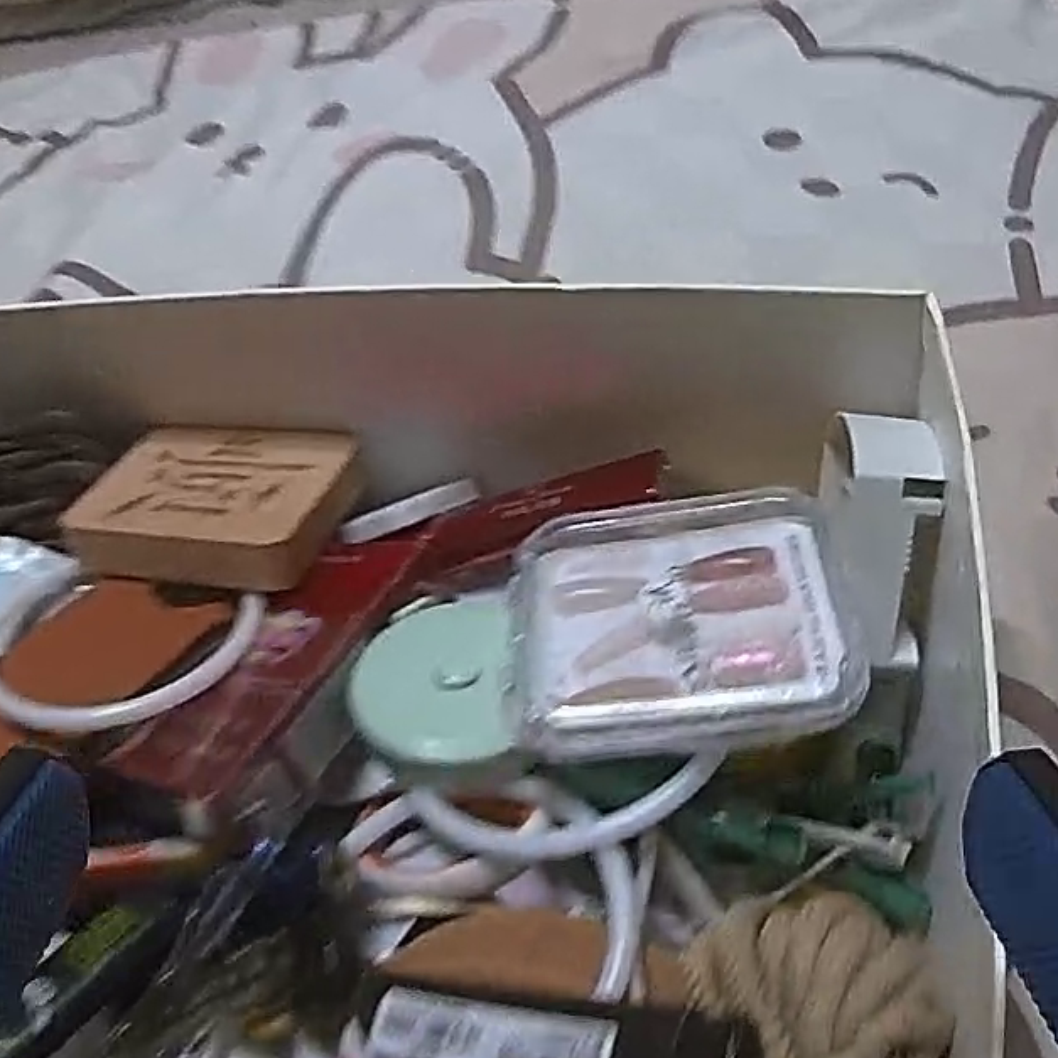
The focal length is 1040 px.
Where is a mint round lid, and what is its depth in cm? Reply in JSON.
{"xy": [432, 687], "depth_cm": 22.6}
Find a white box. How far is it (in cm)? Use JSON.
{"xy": [451, 383], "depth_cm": 28.2}
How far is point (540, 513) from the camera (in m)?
0.266
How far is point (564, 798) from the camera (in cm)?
20.7
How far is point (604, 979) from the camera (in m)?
0.173
